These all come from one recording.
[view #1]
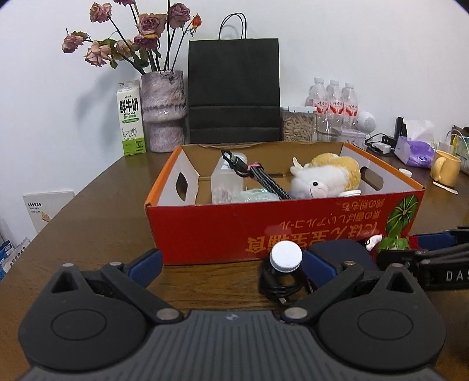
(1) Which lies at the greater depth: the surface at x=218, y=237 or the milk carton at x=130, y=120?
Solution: That would be the milk carton at x=130, y=120.
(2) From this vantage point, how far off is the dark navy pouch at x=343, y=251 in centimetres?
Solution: I'd estimate 18.6 centimetres.
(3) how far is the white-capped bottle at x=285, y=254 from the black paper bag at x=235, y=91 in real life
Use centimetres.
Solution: 50.1 centimetres
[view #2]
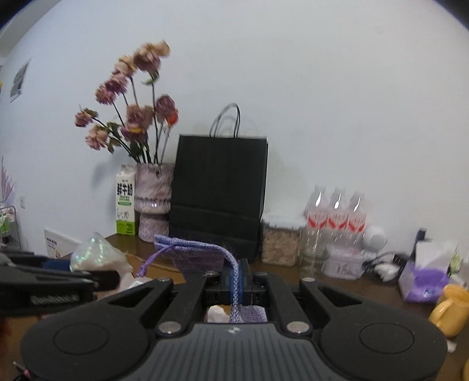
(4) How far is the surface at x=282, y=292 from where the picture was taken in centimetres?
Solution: Around 8.0 centimetres.
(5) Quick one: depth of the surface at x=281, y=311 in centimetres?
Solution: 6.5 centimetres from the camera.
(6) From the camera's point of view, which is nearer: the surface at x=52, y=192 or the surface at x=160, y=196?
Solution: Closer: the surface at x=160, y=196
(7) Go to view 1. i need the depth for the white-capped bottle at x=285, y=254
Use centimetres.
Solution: 19.1 centimetres, roughly.
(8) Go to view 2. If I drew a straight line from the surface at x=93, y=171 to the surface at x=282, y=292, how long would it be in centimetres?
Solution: I'd say 97.2 centimetres.
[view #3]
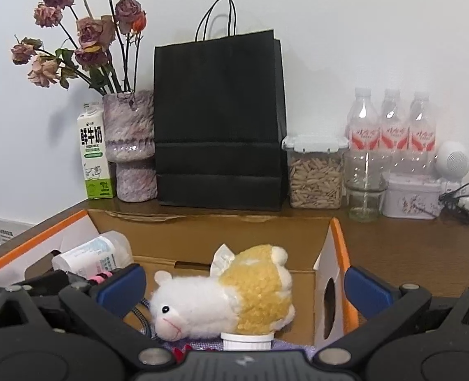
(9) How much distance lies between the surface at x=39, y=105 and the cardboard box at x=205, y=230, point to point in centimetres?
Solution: Estimated: 81.9 centimetres.
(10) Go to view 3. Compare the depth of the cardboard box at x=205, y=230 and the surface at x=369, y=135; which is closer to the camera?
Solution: The nearer one is the cardboard box at x=205, y=230.
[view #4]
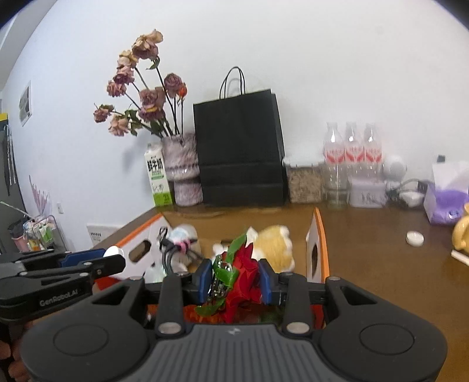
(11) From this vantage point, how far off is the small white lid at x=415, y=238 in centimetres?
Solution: I'd estimate 32.0 centimetres.
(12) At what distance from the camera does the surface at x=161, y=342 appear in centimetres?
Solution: I'd estimate 4.7 centimetres.
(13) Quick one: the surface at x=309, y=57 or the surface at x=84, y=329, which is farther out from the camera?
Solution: The surface at x=309, y=57, I'd say.
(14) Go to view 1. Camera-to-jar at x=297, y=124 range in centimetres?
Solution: Around 60.1 centimetres.
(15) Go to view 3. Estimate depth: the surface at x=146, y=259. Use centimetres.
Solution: Maybe 39.2 centimetres.
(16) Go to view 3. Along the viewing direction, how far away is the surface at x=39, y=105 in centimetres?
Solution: Somewhere near 81.7 centimetres.
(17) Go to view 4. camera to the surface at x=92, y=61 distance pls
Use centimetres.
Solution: I'd say 75.2 centimetres.
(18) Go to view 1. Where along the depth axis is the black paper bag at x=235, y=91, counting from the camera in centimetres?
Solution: Looks like 55.4 centimetres.
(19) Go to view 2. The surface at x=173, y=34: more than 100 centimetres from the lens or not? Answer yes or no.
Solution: no
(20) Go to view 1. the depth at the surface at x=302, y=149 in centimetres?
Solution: That's 40.1 centimetres.
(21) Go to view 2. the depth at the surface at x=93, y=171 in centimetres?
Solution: About 78.9 centimetres.
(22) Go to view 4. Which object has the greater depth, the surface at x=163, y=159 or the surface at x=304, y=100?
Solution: The surface at x=163, y=159 is more distant.
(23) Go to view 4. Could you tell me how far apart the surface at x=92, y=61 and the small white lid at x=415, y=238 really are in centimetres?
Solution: The distance is about 145.7 centimetres.
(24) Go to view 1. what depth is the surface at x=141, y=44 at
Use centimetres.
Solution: Depth: 40.3 centimetres.
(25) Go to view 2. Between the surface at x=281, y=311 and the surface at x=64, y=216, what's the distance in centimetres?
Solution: Somewhere around 122.3 centimetres.
